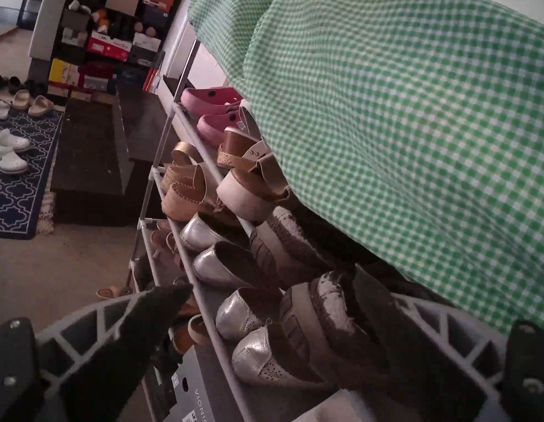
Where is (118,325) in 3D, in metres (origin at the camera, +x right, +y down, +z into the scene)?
(-0.045, 0.034, 0.074)

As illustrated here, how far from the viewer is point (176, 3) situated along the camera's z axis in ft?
5.547

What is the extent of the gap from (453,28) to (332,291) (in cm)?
16.8

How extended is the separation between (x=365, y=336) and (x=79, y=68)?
229.9 centimetres

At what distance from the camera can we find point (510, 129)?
4.16 inches

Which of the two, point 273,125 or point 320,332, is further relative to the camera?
point 273,125

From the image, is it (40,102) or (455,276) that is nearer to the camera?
(455,276)

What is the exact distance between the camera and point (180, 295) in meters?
0.105

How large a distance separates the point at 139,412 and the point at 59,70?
2.095 meters

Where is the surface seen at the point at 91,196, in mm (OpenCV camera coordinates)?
(-721, -60, 1016)

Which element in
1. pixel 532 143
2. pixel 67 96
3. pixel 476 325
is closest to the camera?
pixel 476 325

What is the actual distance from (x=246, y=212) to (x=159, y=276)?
402 mm

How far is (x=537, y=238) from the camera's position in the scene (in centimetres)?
9.2

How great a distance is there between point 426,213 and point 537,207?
0.063m

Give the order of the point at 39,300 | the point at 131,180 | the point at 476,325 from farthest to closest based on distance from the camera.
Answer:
the point at 131,180 → the point at 39,300 → the point at 476,325

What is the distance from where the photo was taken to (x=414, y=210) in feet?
0.565

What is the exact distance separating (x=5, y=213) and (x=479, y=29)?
1375mm

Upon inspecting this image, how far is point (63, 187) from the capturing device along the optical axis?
0.947 metres

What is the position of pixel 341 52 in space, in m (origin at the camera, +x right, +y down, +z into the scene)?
(0.047, -0.107, 0.175)

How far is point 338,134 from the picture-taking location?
215 mm

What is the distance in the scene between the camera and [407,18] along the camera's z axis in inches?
5.58

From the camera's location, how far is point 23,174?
107.2 centimetres

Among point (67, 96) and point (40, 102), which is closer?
point (40, 102)
